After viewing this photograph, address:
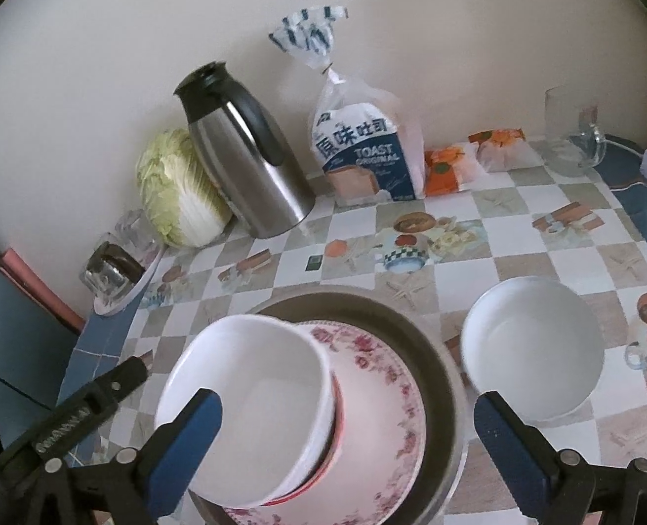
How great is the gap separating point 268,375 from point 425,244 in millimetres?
235

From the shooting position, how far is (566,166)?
0.322m

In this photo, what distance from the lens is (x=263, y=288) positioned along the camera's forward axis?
15.46 inches

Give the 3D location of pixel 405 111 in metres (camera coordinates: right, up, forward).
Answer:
(0.100, 0.197, 0.344)

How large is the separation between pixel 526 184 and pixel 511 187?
0.084ft

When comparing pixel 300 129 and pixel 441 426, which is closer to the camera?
pixel 441 426

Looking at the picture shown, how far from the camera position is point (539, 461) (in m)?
0.051

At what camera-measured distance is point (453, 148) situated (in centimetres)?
37.7

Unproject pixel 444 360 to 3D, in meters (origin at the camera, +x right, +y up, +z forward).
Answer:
(0.083, -0.066, 0.188)

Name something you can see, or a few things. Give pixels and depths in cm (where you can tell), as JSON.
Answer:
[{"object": "white bowl", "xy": [261, 398]}, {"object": "glass mug", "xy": [572, 127]}, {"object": "toast bag", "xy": [365, 147], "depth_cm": 35.0}, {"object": "pink floral plate", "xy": [380, 428], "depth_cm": 19.7}, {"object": "metal plate", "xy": [433, 364], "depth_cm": 19.5}]

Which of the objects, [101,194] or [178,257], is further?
[101,194]

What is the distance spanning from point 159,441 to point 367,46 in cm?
50.0

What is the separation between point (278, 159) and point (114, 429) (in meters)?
0.457

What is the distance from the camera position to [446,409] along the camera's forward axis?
0.557ft

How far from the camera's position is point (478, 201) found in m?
0.351

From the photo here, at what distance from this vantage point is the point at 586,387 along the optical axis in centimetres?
13.3

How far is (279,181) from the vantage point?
0.424 meters

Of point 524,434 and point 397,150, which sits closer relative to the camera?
point 524,434
